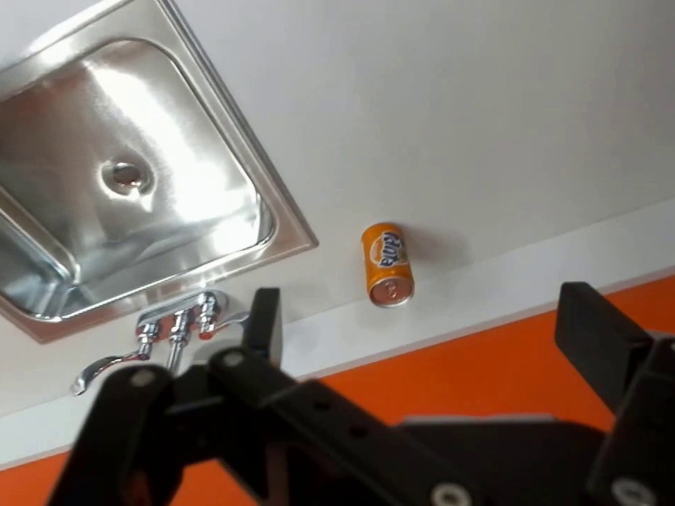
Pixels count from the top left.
Range to point (171,283) in m?
Around 0.730 m.
What distance separates point (477,213) from the camera in m?
Around 0.668 m.
Of the two, point (392,358) and point (84,27), which one is farther back?
Point (392,358).
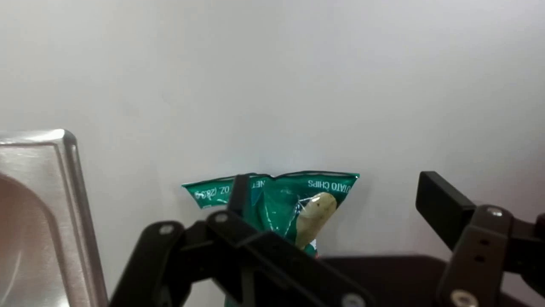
Range to point (268,239) in m?
Around 0.095 m.
What distance separates point (141,240) from the camera in m?
Around 0.104 m.
Of the two, point (483,228) and point (401,123), which one is farther back?
Point (401,123).
